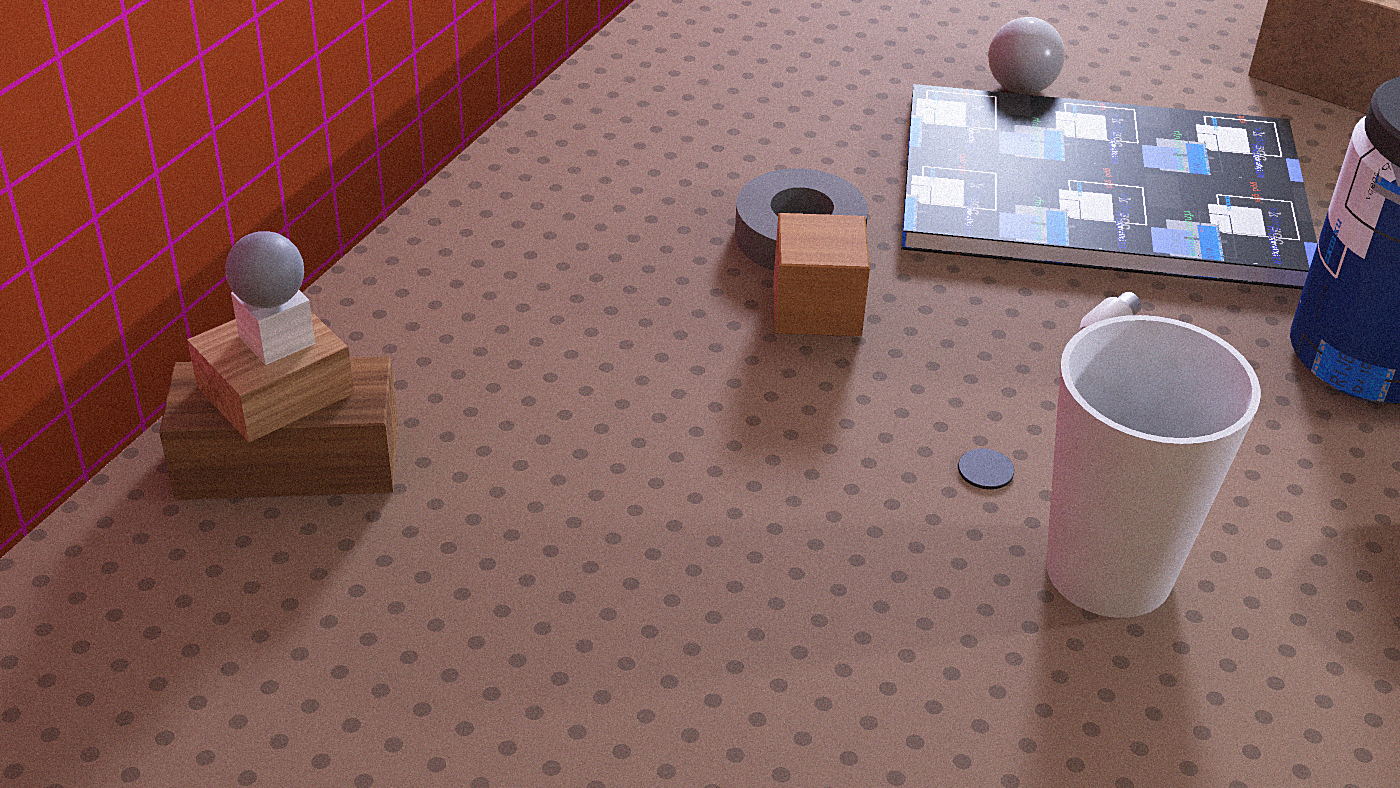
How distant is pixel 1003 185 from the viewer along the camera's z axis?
93.6 centimetres

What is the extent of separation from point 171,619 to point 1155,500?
1.260ft

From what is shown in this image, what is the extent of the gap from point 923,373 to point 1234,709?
221mm

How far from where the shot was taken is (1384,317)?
796mm

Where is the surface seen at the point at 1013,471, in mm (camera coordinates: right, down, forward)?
(137, 34, 787)

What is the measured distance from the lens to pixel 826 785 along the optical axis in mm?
660

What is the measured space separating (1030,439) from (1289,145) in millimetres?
285

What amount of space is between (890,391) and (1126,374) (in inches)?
5.44

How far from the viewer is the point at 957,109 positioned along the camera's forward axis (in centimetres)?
99.0

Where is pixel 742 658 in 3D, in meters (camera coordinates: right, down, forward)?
(0.017, 0.104, 0.704)

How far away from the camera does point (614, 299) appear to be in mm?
873

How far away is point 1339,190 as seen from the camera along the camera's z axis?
0.798 m

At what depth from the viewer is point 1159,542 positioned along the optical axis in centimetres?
69.2

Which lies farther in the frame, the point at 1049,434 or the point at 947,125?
the point at 947,125

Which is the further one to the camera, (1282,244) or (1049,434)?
(1282,244)

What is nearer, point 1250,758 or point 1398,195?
point 1250,758

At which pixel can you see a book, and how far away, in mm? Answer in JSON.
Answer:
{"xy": [1106, 187], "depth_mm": 937}

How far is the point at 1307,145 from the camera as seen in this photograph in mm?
996

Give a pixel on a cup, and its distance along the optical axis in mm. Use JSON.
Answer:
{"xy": [1132, 477], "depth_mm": 666}
